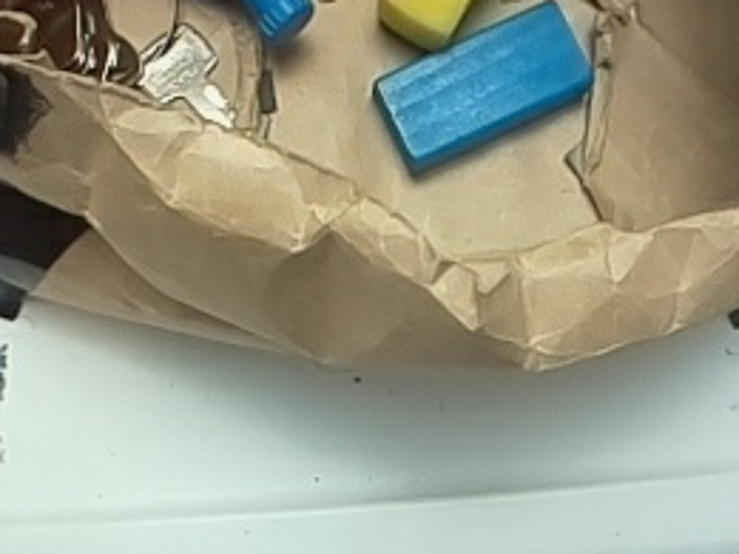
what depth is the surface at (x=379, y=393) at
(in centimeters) 31.9 cm.
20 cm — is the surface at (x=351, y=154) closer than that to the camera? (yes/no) No.
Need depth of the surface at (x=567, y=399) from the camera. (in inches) 12.7 in.
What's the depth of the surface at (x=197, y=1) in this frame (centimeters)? 31.9 cm.
